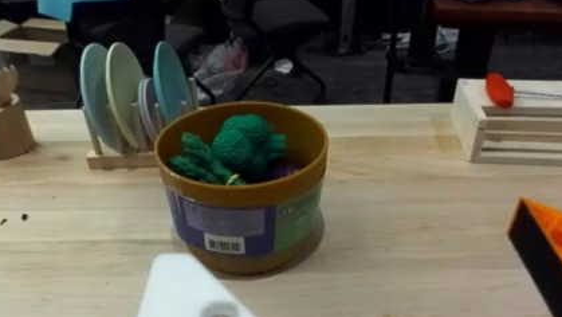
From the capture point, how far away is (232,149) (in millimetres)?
399

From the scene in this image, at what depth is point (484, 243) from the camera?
428 millimetres

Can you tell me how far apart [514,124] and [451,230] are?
0.16 meters

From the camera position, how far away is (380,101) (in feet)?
8.84

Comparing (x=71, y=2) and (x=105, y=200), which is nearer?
(x=105, y=200)

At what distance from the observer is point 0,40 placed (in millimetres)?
2756

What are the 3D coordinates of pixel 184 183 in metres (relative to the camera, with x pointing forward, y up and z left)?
(0.349, -0.018, 0.069)

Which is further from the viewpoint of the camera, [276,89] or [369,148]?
[276,89]

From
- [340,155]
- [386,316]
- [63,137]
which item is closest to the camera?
[386,316]

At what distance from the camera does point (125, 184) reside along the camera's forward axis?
20.46 inches

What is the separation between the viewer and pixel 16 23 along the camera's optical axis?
3084 mm

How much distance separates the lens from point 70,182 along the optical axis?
1.721ft

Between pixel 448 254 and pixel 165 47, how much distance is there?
13.97 inches

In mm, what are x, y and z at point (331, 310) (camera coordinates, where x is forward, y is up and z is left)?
(367, -117, -39)

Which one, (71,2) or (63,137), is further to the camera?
(71,2)

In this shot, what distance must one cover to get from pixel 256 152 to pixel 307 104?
2.27m

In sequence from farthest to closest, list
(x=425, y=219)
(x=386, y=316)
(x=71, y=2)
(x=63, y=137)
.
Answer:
(x=71, y=2) → (x=63, y=137) → (x=425, y=219) → (x=386, y=316)

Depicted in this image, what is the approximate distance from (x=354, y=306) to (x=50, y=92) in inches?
112.49

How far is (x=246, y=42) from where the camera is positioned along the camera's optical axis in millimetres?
3069

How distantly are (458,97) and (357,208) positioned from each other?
227 millimetres

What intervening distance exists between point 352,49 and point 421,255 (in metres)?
3.03

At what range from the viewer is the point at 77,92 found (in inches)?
109.84

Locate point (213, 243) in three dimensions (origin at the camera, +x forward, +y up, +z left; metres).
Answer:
(0.374, -0.066, 0.052)
